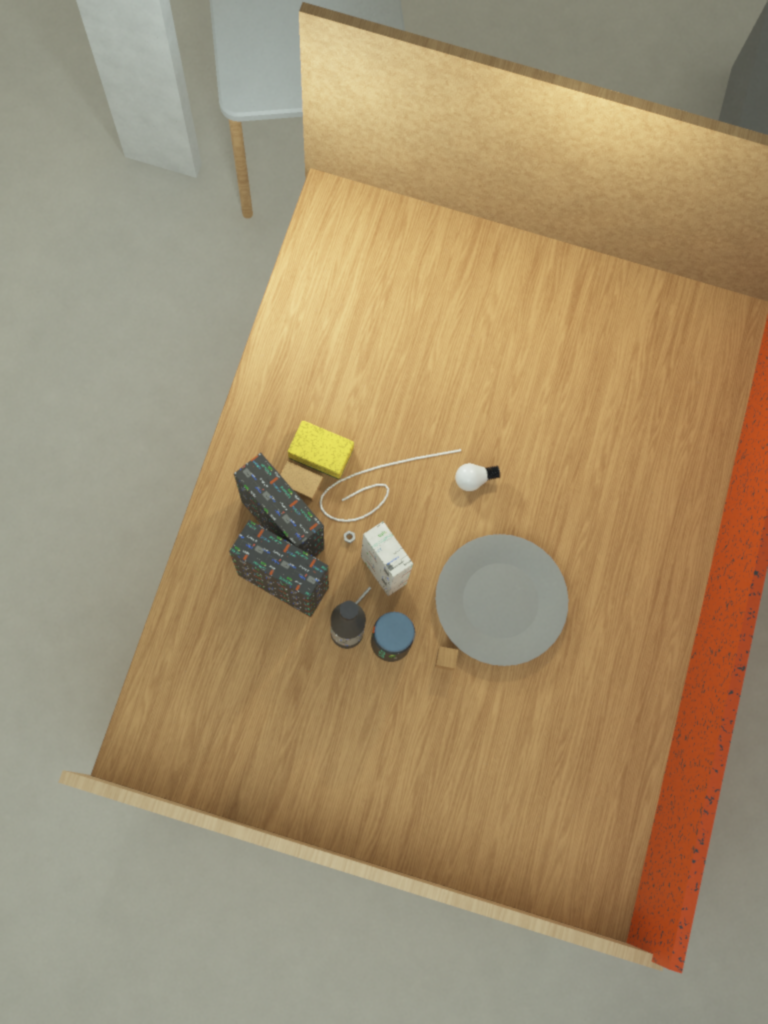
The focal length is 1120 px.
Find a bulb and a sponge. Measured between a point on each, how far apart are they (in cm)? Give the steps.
Bulb: pixel (475, 476), depth ≈ 206.5 cm
Sponge: pixel (320, 450), depth ≈ 207.7 cm
Offset in the image plane ≈ 29.0 cm
Depth offset = 207.7 - 206.5 = 1.2 cm
Total distance = √(offset in the image plane² + depth offset²) = √(29.0² + 1.2²) = 29.0 cm
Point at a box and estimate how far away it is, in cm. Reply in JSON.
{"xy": [280, 568], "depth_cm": 185.5}
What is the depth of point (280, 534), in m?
1.937
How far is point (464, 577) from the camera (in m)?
2.058
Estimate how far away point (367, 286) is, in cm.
220.9
